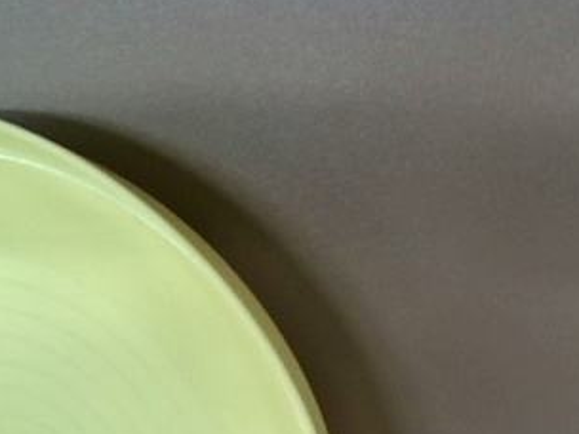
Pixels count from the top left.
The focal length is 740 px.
whether the spot at pixel (134, 157) is farther from the viewer than the spot at pixel (454, 4)
(yes/no)

yes

Which sits closer to the camera, the spot at pixel (501, 19) or the spot at pixel (418, 396), in this frame? Reply in plain English.

The spot at pixel (501, 19) is nearer the lens.

Checking: how far is the spot at pixel (294, 370) from my camera right now? No need to be exact. Reply in plain English.

14 cm from the camera.

What's the distance between the spot at pixel (294, 370) and the spot at pixel (48, 78)? No need to be exact. Reply in plain English.

~8 cm

